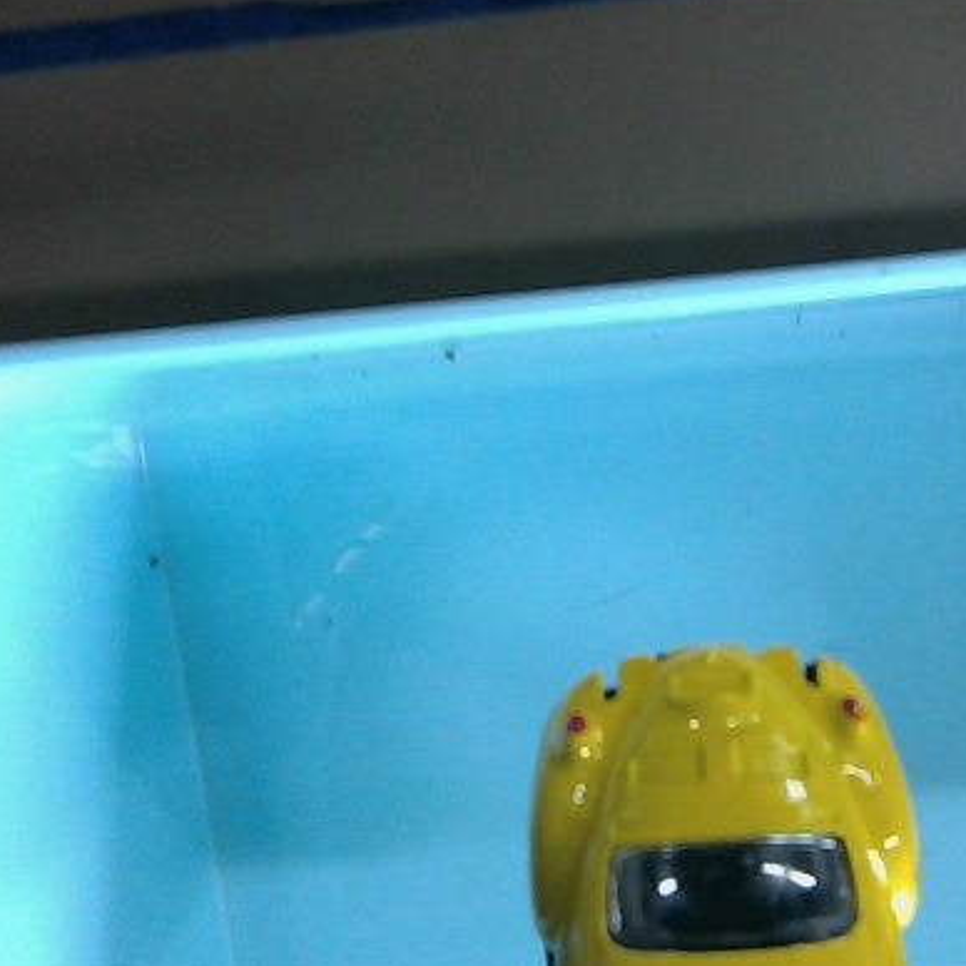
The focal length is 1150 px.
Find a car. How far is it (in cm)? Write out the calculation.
Location: (730, 850)
Edges: (534, 872), (917, 872)
Span in the image = 917 − 534 = 383 px
Actual span ≈ 4.6 cm
Distance = focal length × actual span ÷ span in the image = 1150 × 4.6 ÷ 383 = 13.8 cm
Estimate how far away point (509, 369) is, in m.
0.284
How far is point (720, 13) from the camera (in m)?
0.271
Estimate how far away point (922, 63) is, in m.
0.272
